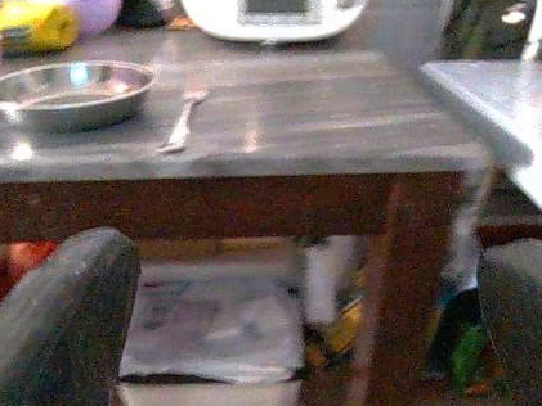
What's the distance between the spot at pixel (65,366) and the fork @ (179,121), in meters? Number only. 0.427
What's the distance between the spot at pixel (245,342) and the spot at pixel (81,294), in meters? Number only. 0.835
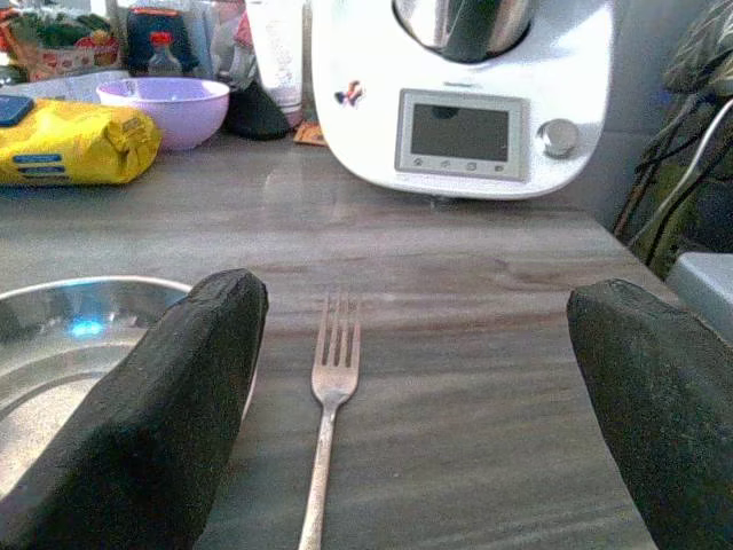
What's the distance between the fork @ (329,402) and the spot at pixel (654,465), in meters? Number only. 0.162
What's the distance between the spot at pixel (684,56) and the spot at pixel (184,332), in meters? Number only. 0.724
